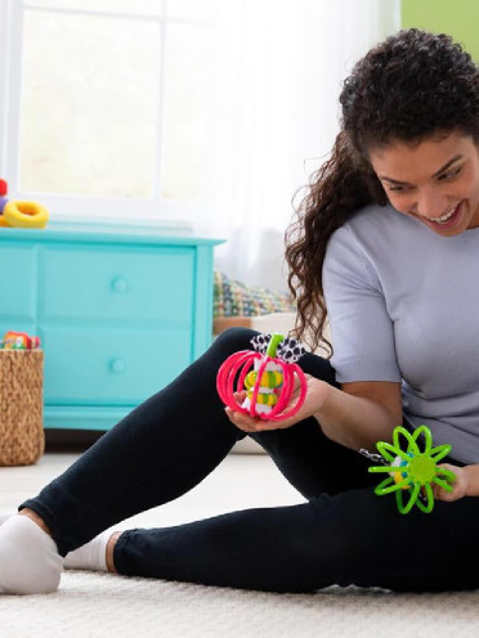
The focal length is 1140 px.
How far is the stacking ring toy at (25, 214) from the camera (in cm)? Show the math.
Endpoints: (2, 213), (49, 216)
True size ≈ 13.5 cm
Size in pixels = √((49 - 2)² + (216 - 213)²) = 47 px
Depth = focal length · true size / size in pixels = 1140 · 13.5 / 47 = 327.4 cm
